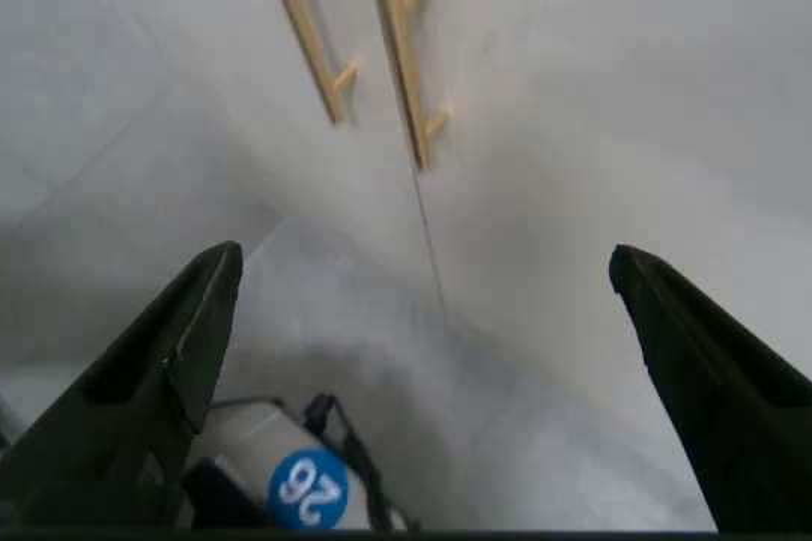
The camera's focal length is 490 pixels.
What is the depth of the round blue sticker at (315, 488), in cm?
57.7
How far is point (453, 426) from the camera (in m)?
0.804
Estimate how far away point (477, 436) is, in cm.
79.0
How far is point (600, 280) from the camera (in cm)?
33.6
